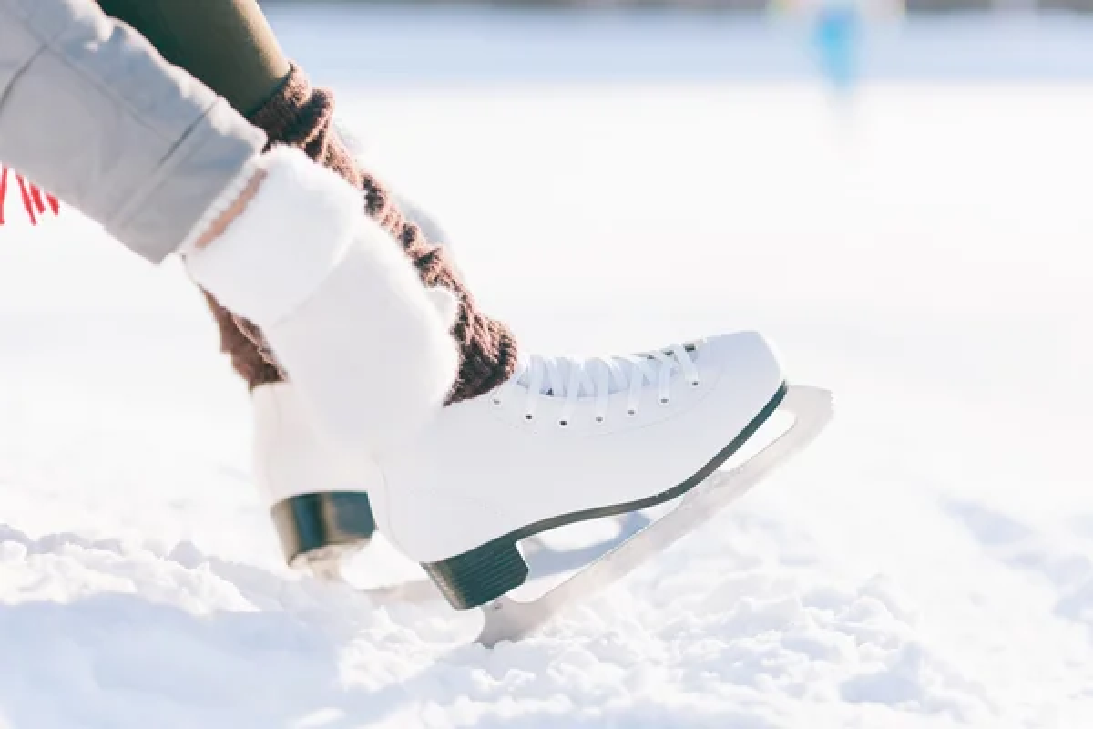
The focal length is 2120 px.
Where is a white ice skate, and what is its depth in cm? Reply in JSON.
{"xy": [576, 460], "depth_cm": 129.7}
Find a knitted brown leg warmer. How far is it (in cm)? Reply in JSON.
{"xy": [432, 259], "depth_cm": 125.8}
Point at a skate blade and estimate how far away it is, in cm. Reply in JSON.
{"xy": [669, 523], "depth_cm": 132.1}
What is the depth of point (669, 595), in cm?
139.9
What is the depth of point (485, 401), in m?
1.268
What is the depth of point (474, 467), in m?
1.265
